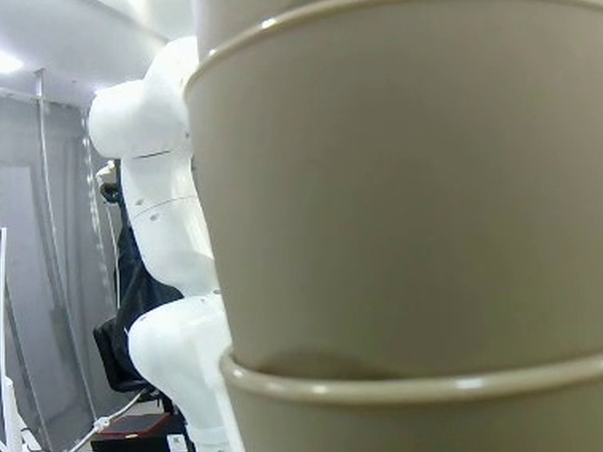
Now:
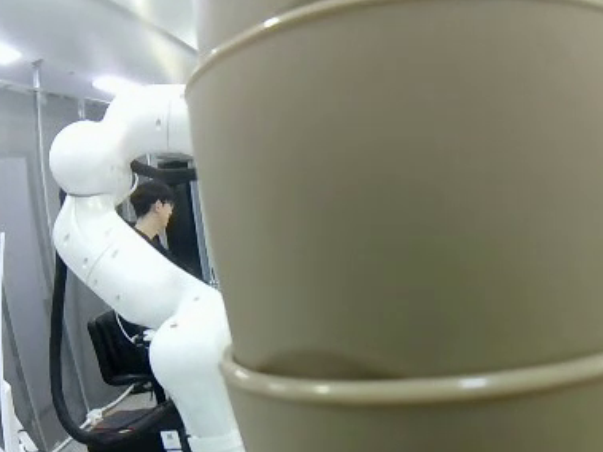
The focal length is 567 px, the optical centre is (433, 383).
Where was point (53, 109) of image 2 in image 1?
[56, 118]
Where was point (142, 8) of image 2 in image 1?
[143, 15]
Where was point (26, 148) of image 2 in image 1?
[30, 158]
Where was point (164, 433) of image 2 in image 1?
[171, 437]
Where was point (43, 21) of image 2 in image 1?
[45, 30]
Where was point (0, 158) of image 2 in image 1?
[4, 167]
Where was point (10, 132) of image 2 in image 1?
[14, 142]
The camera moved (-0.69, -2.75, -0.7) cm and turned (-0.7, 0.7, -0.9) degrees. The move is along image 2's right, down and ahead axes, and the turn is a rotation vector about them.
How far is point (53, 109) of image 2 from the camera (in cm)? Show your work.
In image 1: (56, 118)
Lens distortion: too large to triangulate
Depth by eye ≈ 337.6 cm
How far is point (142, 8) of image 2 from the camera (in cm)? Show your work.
In image 1: (143, 15)
Lens distortion: too large to triangulate
Depth by eye ≈ 267.3 cm
